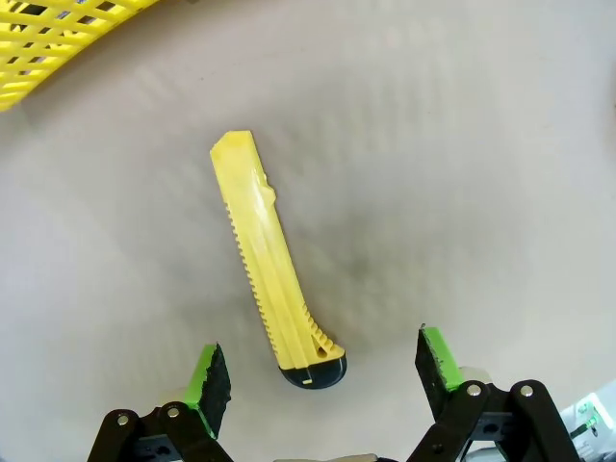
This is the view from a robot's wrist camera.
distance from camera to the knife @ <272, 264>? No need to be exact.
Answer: It's about 17 cm away.
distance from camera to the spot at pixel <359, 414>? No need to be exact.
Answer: It's about 22 cm away.
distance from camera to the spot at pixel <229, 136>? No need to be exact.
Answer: It's about 16 cm away.
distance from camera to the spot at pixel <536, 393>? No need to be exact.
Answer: It's about 8 cm away.
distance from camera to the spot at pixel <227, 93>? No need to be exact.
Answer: It's about 16 cm away.
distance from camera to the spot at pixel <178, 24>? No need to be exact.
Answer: It's about 14 cm away.
